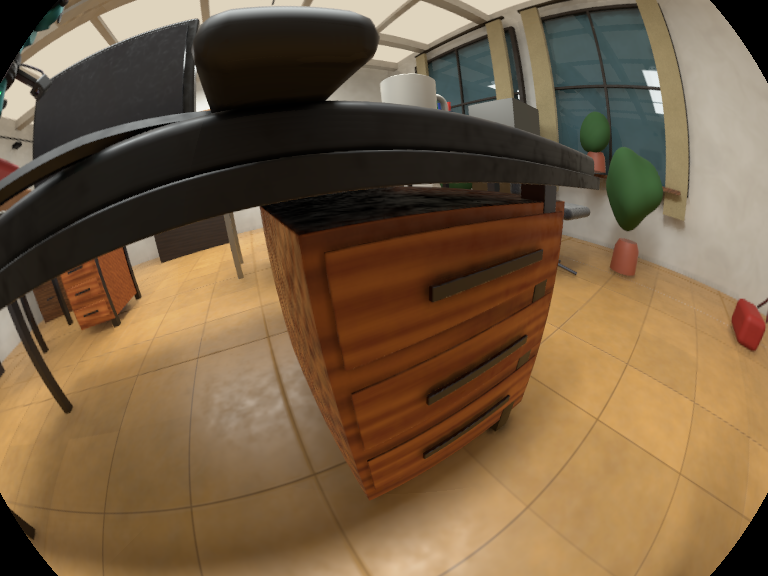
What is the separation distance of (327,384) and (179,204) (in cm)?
27.5

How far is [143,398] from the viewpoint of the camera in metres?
0.75

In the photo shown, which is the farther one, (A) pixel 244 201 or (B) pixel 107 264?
(B) pixel 107 264

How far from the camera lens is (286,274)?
1.311 feet

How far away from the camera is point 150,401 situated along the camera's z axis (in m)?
0.74

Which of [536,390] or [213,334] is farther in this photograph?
[213,334]

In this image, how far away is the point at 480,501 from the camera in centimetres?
46.2

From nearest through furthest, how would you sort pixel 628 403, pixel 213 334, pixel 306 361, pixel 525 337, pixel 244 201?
pixel 244 201
pixel 525 337
pixel 306 361
pixel 628 403
pixel 213 334

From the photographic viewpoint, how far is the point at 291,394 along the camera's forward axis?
2.825 ft

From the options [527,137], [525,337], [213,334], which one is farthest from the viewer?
[213,334]

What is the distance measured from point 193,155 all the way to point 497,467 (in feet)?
2.68

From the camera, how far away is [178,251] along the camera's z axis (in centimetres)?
328.5

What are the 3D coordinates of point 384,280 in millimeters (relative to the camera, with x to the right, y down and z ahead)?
(1, -8, 271)

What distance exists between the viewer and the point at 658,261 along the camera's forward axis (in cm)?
168.1

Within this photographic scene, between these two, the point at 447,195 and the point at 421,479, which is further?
the point at 421,479

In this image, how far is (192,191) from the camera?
0.11 m

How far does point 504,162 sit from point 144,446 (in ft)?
4.09

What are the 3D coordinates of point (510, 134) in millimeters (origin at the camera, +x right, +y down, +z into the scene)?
(129, -157, 215)

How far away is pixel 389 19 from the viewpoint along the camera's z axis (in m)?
2.41

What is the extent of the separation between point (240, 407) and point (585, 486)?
1129 millimetres

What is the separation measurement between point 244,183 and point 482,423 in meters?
0.67

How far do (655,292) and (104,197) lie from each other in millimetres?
2500

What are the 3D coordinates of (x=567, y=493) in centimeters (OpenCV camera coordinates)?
(47.3, 52.9, 40.7)
